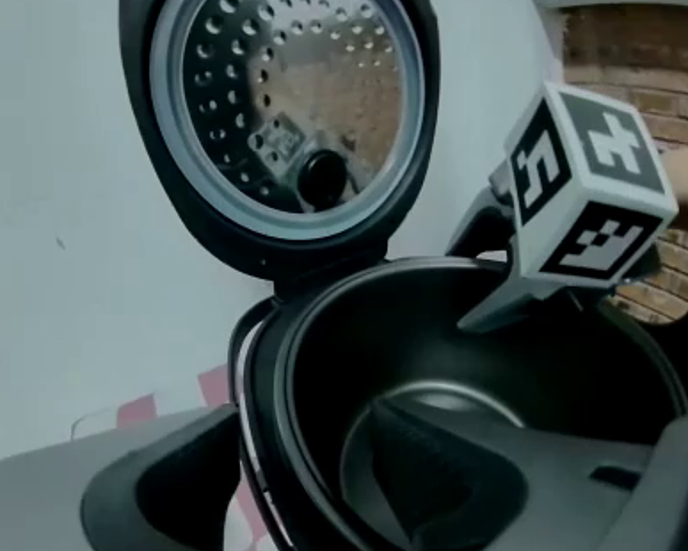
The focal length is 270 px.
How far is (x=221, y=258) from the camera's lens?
161mm

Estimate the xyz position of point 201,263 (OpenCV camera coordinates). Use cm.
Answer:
(-18.9, -1.6, 32.6)

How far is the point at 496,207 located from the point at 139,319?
0.42 meters

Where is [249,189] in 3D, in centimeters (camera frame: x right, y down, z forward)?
(-6.4, -6.1, 17.3)

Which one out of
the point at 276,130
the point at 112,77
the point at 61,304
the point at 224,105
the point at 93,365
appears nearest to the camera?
the point at 224,105

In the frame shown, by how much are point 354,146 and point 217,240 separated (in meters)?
0.14

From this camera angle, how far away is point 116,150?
0.22 m

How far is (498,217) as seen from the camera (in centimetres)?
21.1

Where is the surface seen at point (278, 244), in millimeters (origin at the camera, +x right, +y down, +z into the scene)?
(-48, -23, 192)

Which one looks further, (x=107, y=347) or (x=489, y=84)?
(x=489, y=84)

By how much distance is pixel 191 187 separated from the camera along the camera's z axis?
0.14 m

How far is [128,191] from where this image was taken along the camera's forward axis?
0.24 meters

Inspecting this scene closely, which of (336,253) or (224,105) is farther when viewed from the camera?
(336,253)

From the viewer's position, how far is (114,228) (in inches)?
9.65

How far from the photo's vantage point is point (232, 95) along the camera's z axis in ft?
0.46

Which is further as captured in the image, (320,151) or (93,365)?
(93,365)

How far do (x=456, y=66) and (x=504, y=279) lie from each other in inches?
23.28

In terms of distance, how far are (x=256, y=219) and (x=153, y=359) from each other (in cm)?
29.6

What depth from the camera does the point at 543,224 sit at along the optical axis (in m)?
0.12

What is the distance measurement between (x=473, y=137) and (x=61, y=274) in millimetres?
849

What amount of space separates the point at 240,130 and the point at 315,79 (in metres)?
0.07

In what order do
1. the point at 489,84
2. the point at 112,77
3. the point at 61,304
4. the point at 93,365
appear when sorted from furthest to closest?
the point at 489,84 → the point at 93,365 → the point at 61,304 → the point at 112,77

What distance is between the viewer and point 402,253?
57.1 centimetres
